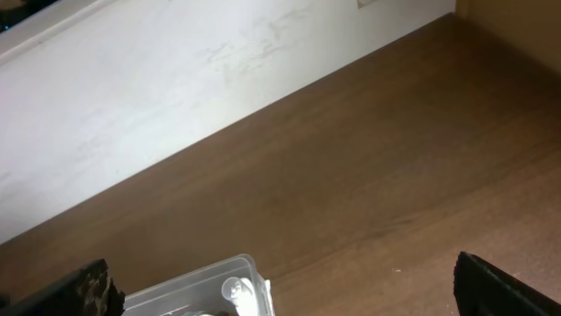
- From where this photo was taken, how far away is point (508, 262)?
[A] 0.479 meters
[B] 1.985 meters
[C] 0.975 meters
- A
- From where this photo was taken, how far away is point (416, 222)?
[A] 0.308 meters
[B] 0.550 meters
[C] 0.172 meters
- B
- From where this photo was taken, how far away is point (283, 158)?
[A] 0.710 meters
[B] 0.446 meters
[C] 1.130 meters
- A
